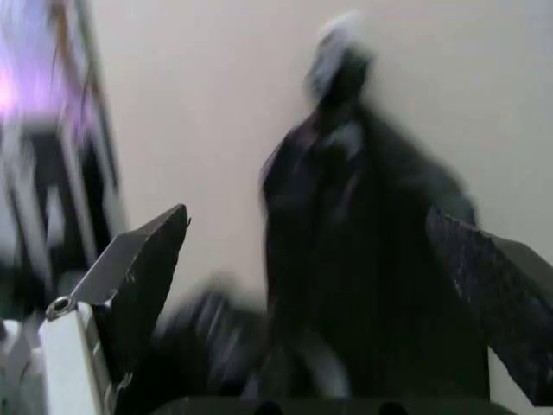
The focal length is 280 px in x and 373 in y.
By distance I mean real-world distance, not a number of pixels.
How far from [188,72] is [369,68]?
32.9 cm

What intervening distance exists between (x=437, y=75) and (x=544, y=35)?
0.09 meters

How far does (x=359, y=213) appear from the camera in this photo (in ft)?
1.18

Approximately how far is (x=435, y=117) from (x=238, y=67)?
297mm

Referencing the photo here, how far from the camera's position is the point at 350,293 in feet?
1.23

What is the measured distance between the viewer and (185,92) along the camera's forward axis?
532 mm

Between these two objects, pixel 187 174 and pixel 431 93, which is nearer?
pixel 431 93

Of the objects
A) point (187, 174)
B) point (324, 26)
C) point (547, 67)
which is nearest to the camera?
point (547, 67)

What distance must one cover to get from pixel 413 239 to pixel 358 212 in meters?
0.07

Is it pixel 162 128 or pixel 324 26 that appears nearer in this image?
pixel 324 26

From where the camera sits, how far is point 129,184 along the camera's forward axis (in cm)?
67.4

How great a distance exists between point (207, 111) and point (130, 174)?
0.28 metres

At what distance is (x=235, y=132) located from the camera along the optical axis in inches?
19.08

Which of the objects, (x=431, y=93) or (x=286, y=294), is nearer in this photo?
(x=431, y=93)

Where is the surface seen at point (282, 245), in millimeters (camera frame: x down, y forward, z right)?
(42, 429, 13)

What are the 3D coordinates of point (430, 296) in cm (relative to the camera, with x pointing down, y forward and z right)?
(7.7, 32.7, 18.6)

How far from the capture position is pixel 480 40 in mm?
294

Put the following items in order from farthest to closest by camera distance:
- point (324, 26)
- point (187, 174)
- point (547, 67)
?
point (187, 174) → point (324, 26) → point (547, 67)

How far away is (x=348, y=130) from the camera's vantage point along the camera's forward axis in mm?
354

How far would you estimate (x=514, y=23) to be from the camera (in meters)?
0.28

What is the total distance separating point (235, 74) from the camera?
0.47m

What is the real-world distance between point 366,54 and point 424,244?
190 millimetres

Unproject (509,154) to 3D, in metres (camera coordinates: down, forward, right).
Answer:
(-0.044, 0.297, 0.254)
